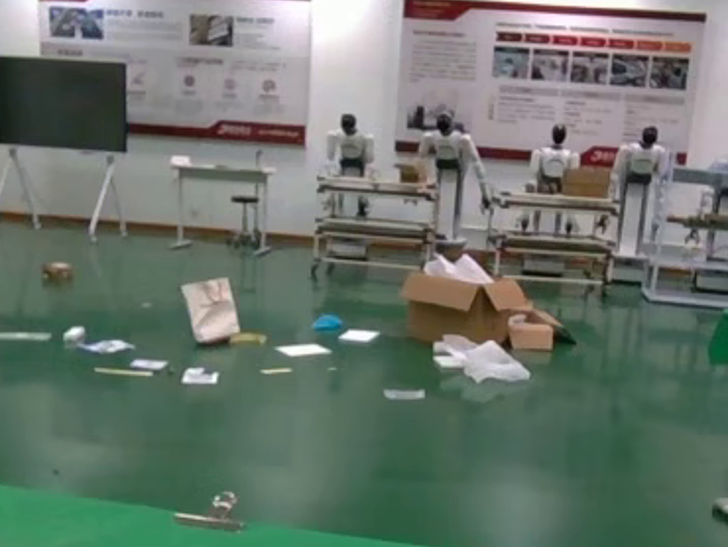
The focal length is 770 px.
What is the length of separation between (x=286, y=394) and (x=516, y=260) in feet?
9.440

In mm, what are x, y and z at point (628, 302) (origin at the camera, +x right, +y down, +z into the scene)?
(1909, 207, 5452)

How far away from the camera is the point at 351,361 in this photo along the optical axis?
4.096 metres

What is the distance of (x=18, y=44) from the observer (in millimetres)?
7324

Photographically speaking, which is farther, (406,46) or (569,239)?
(406,46)

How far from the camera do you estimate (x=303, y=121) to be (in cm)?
700.8

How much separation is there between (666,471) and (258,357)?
7.052 feet

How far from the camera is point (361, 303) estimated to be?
532.2cm

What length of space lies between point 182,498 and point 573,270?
396.8 centimetres

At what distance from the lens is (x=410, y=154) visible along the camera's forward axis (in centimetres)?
681.2

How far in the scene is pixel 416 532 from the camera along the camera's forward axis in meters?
2.387

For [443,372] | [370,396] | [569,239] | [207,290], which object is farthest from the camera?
[569,239]

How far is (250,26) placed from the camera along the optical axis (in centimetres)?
696.6

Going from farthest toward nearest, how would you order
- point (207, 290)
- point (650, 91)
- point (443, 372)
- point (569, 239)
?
point (650, 91) → point (569, 239) → point (207, 290) → point (443, 372)

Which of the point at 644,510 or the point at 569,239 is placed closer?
the point at 644,510

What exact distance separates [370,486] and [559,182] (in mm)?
3614

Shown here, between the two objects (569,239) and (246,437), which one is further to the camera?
(569,239)

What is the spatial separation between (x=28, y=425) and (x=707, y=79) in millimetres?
5502

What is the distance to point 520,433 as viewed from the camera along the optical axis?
314.2cm

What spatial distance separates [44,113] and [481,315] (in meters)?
4.593

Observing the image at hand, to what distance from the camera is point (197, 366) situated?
3861 millimetres

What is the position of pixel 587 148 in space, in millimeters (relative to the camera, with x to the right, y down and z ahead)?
(1861, -1032, 6420)

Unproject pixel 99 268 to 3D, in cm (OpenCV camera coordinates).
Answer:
(-196.2, -2.4, 590.7)
